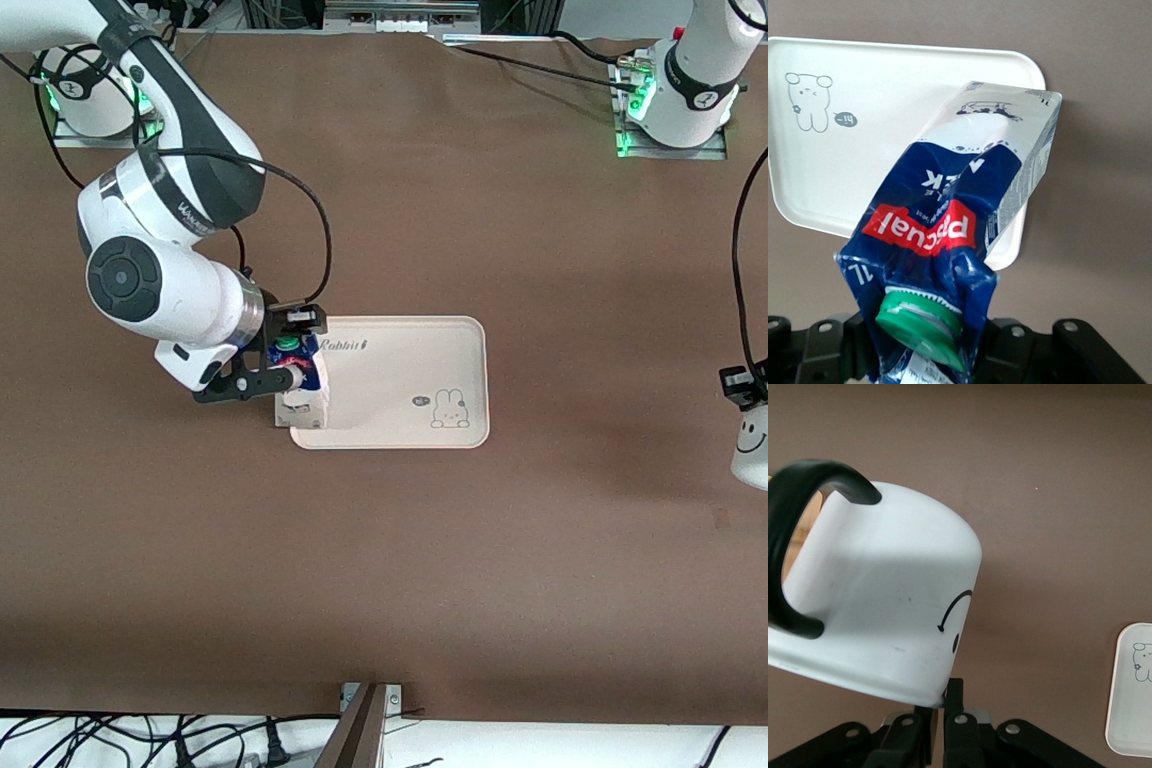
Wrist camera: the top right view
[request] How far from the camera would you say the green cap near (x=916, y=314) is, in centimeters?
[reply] 9.4 centimeters
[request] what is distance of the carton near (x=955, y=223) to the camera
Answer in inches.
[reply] 4.1 inches
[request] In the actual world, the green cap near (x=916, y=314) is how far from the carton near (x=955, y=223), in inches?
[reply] 1.2 inches
